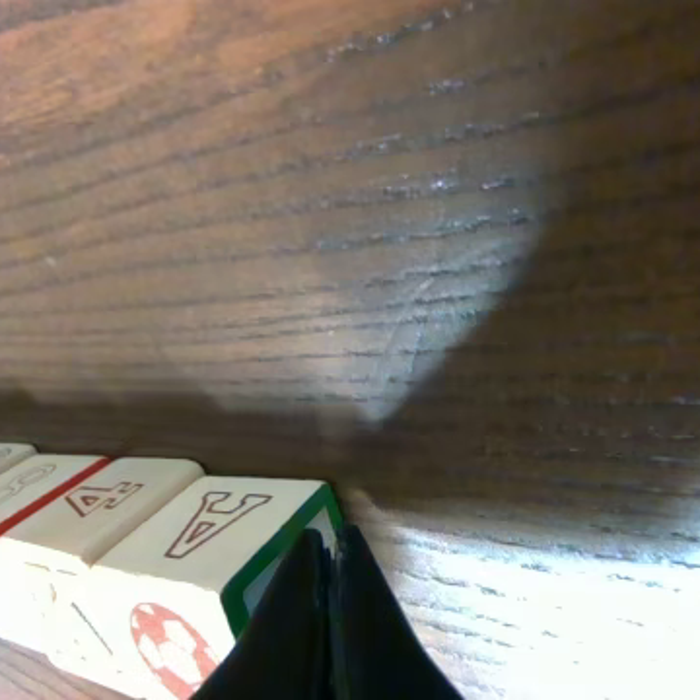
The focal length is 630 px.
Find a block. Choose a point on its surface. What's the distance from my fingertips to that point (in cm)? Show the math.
Where the fingertips would meet: pixel (313, 579), depth ~ 9.5 cm
Block: pixel (172, 592), depth ~ 9.1 cm
Ahead = object depth - fingertip depth = 9.1 - 9.5 = -0.4 cm
Right of the fingertips ~ -2.0 cm
Down from the fingertips ~ 0.0 cm
Total distance = sqrt(ahead**2 + right**2 + down**2) = sqrt((-0.4)**2 + (-2.0)**2 + 0.0**2) = 2.0 cm
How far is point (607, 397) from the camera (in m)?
0.077
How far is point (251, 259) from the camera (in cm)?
9.9
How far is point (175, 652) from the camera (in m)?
0.096
